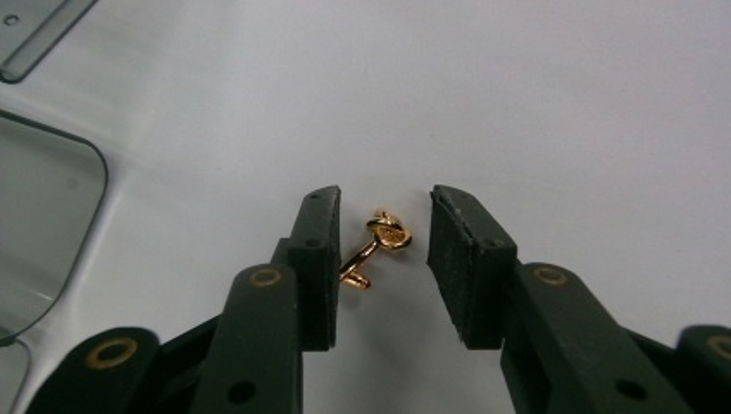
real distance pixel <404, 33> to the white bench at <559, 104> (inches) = 2.1
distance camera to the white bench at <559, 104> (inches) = 4.4
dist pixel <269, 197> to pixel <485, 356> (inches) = 3.1
